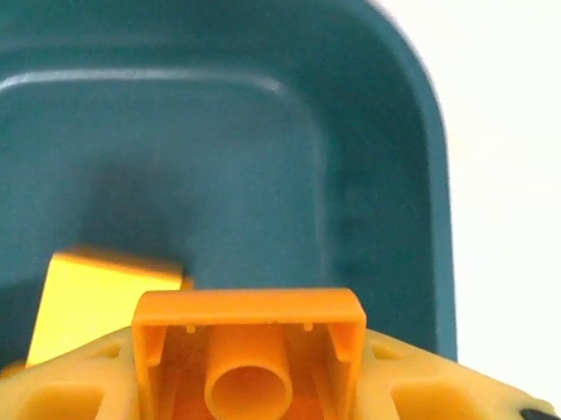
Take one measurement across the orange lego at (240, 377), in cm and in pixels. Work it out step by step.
True size ~ 2.7 cm
Edges: (138, 377), (357, 377)
Size in pixels = 357 - 138 = 219 px
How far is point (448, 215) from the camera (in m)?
0.130
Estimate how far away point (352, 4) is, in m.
0.127
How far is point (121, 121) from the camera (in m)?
0.176
